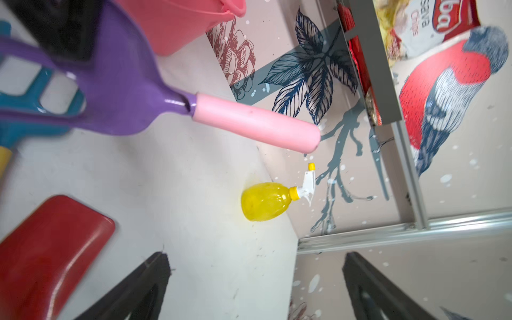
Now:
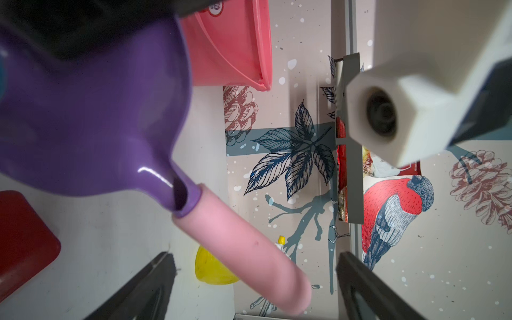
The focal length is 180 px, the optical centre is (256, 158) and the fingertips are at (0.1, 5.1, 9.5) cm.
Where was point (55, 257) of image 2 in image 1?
[111, 234]
